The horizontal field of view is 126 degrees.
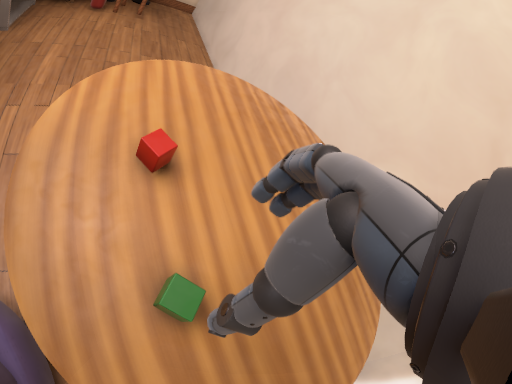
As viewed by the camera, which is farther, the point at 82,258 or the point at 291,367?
the point at 291,367

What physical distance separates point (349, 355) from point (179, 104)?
0.617m

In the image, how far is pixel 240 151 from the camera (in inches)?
18.68

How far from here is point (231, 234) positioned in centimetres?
35.6

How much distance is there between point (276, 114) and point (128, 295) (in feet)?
1.982

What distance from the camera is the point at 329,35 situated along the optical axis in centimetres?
100.1

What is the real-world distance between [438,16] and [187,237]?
121.8 centimetres

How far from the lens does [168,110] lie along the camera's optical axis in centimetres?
41.1

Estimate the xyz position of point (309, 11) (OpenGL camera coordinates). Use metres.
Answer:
(0.322, 1.088, -1.078)

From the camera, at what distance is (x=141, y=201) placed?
11.54 inches

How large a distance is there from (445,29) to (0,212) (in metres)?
1.892

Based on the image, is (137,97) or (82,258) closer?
(82,258)

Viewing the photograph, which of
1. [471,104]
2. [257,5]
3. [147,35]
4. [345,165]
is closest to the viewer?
[345,165]

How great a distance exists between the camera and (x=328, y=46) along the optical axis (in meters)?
1.015

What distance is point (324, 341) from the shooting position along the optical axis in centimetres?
34.3

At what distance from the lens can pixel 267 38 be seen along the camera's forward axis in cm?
135.7

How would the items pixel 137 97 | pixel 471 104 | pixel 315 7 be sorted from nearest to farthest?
pixel 137 97 < pixel 471 104 < pixel 315 7

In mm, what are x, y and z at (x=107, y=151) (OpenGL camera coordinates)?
(-221, 60, -293)

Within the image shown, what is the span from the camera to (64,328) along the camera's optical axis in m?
0.155

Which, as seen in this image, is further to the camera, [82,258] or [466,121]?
[466,121]

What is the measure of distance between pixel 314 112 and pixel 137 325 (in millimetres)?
1149

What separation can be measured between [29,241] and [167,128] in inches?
11.55

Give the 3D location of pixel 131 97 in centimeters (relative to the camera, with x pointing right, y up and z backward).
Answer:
(-23.5, 17.9, -37.0)
